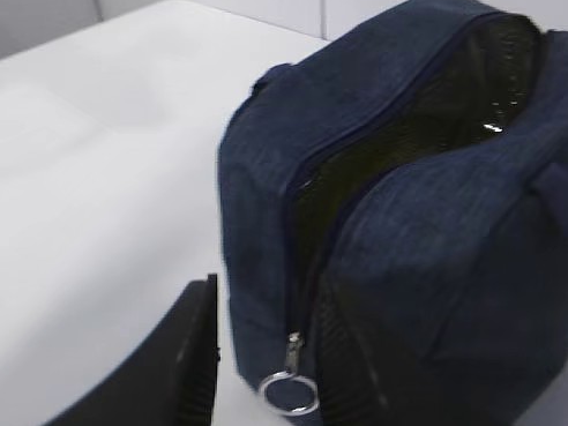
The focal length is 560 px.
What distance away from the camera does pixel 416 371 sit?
8.4 centimetres

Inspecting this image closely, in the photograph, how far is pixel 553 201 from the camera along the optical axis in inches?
8.19

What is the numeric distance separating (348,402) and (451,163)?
0.15m

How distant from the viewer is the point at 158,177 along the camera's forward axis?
0.53m

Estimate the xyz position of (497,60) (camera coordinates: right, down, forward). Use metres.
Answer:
(0.104, -0.074, 0.278)

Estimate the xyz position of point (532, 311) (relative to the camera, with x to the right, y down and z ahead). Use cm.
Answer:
(10.1, 4.0, 23.5)

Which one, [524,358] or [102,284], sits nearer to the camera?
[524,358]

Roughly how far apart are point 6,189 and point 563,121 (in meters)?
0.47

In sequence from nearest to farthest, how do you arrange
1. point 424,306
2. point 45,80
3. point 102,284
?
point 424,306 → point 102,284 → point 45,80

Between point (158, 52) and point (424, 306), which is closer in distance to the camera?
point (424, 306)

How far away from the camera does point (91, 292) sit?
411mm

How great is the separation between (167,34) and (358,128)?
65.8 centimetres

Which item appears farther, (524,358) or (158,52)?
(158,52)

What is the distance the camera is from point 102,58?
0.76 m

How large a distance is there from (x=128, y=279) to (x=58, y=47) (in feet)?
1.68

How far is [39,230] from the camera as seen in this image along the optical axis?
1.541 ft

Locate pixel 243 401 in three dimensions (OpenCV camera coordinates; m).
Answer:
(-0.024, 0.111, 0.337)

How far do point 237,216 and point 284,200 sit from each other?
0.03m

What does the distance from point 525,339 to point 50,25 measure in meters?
1.06

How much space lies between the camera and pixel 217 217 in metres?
0.47

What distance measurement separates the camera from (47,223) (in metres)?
0.48

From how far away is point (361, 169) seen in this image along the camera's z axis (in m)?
0.24

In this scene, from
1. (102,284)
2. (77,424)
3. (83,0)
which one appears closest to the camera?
(77,424)
